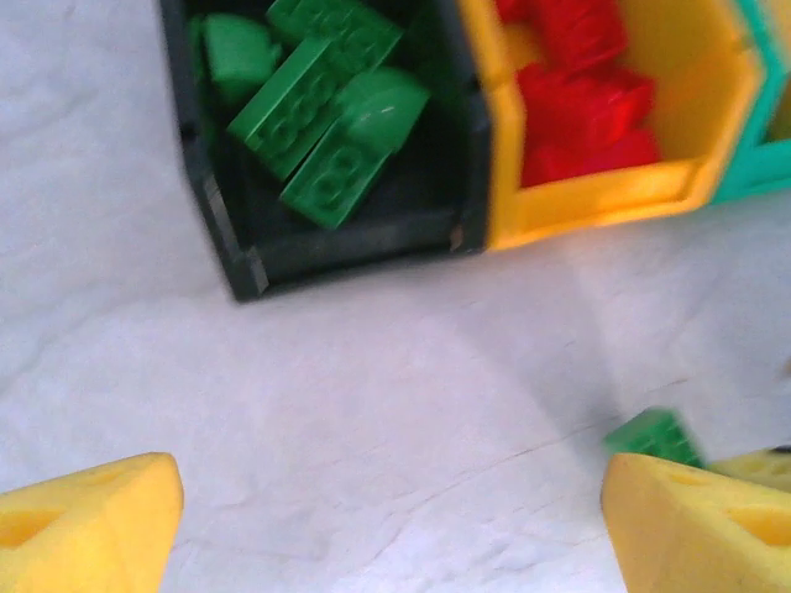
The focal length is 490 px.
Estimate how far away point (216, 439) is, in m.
0.232
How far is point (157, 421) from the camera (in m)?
0.231
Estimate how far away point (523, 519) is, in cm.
24.0
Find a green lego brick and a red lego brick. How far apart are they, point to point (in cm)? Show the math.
Green lego brick: at (287, 117), depth ≈ 23.7 cm
Red lego brick: at (583, 33), depth ≈ 25.3 cm
Gap in the image plane ≈ 16.1 cm
Depth gap = 25.3 - 23.7 = 1.6 cm
Total distance = sqrt(gap in the image plane^2 + depth gap^2) = sqrt(16.1^2 + 1.6^2) = 16.2 cm
